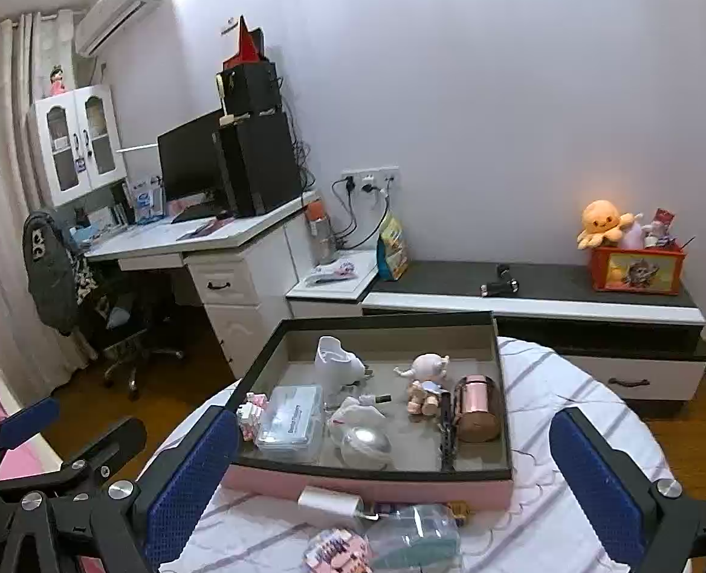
what is distance of the surface at (553, 410) to the camera
[inches] A rough figure will do. Answer: The estimated depth of the surface at (553, 410) from the camera is 13 in.
How far does the surface at (561, 204) lie from the point of view of this shot? [inches] A rough figure will do. Answer: The surface at (561, 204) is at a depth of 46 in.
distance from camera to the surface at (380, 0)? [inches] A rough figure will do. Answer: The camera is separated from the surface at (380, 0) by 43 in.
From the viewpoint of this shot, is the surface at (587, 406) under 30 in away? Reply YES or NO. Answer: YES
